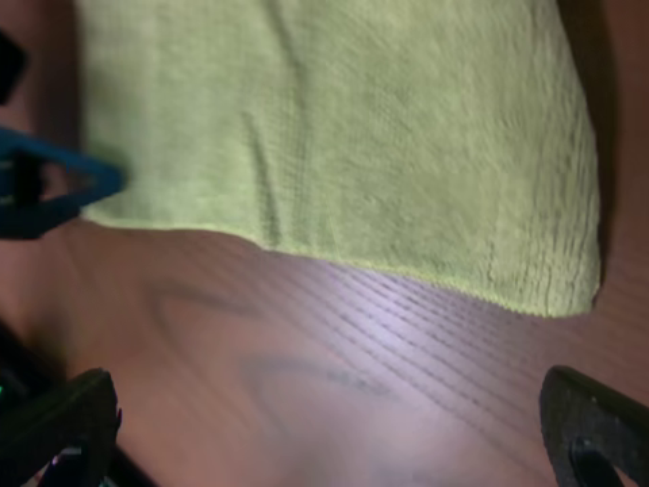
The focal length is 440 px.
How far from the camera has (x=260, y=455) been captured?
0.27m

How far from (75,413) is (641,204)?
0.553ft

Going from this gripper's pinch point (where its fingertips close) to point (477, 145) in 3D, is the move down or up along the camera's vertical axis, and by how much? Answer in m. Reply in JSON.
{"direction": "up", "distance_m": 0.071}

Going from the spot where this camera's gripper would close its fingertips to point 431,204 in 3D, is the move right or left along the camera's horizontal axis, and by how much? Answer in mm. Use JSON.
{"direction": "right", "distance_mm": 45}

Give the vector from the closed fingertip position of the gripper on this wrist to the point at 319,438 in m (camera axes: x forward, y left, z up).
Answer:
(0.147, 0.002, -0.073)

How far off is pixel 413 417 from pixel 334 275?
7.6 centimetres

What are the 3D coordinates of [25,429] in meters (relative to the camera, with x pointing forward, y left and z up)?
(0.068, 0.047, -0.029)

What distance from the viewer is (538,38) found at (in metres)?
0.15

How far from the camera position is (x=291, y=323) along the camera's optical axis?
0.24m

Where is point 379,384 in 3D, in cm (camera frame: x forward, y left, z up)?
(21.3, -2.6, -6.8)

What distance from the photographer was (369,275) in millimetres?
204

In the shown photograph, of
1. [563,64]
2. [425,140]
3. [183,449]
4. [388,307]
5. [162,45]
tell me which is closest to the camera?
[563,64]

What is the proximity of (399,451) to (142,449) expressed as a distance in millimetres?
237

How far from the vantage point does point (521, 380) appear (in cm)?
17.5

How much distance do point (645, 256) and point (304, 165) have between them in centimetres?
14.0

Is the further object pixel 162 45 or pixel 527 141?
pixel 162 45

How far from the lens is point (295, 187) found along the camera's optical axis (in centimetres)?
21.6

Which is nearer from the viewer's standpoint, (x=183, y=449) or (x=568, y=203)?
(x=568, y=203)

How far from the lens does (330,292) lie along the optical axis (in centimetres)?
21.8

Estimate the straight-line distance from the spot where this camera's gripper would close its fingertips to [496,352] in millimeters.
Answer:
110

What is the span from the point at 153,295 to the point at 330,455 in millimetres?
157

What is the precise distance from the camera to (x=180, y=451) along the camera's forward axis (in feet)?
1.05

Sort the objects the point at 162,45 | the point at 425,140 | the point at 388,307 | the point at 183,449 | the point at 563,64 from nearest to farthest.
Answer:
the point at 563,64, the point at 425,140, the point at 388,307, the point at 162,45, the point at 183,449

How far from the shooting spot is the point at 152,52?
0.25 meters

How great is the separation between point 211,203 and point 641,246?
201 millimetres

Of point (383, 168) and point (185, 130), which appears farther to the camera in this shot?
point (185, 130)

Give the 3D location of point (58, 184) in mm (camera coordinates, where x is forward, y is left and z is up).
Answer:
(338, 207, 46)
